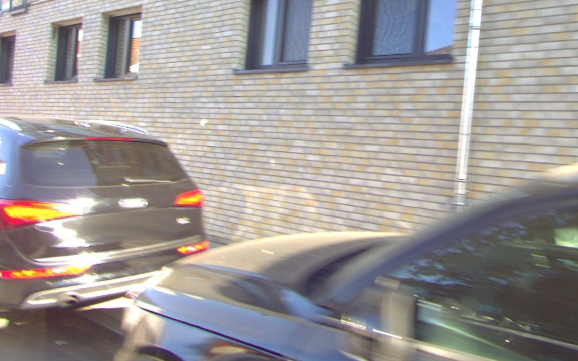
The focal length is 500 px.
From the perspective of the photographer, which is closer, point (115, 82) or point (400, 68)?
point (400, 68)

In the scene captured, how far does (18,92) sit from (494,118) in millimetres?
11344

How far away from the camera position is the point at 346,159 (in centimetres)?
605

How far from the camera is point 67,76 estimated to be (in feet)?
38.9

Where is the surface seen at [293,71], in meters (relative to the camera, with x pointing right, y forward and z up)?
(0.08, 6.61, 1.38)

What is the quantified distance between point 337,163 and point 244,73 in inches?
82.4

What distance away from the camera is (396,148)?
5.58m

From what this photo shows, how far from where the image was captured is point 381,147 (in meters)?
5.72

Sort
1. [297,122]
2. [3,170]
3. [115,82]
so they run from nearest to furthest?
[3,170], [297,122], [115,82]

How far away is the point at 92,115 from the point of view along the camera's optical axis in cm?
1013

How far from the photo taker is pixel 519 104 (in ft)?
15.3

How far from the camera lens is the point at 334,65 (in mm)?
6217

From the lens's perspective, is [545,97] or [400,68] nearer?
[545,97]

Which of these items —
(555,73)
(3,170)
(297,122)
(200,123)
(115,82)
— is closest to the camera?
(3,170)

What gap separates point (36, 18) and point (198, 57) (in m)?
6.00

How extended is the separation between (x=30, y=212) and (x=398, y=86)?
12.4ft

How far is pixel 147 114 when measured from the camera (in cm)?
893

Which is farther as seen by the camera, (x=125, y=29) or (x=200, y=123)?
(x=125, y=29)

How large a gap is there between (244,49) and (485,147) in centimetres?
406

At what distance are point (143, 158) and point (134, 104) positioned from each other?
4.66 metres

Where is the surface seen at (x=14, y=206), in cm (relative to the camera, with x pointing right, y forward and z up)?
(-188, 369, -17)

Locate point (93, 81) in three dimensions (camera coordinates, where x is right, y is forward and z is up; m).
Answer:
(-3.77, 10.22, 1.87)

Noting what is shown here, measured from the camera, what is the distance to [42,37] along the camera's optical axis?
11.7 m
